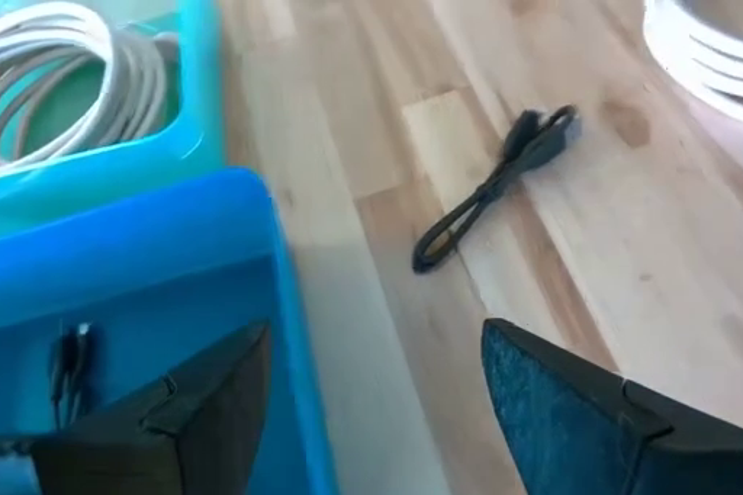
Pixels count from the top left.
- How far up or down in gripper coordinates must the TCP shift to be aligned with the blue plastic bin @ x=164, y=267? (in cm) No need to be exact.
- down 3 centimeters
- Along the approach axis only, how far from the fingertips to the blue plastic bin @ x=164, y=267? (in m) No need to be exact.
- 0.14 meters
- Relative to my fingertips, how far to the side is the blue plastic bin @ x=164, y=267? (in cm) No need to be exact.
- left 11 centimeters
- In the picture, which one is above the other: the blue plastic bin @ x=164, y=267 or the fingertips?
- the blue plastic bin @ x=164, y=267
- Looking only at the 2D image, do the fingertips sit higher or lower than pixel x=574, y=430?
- higher
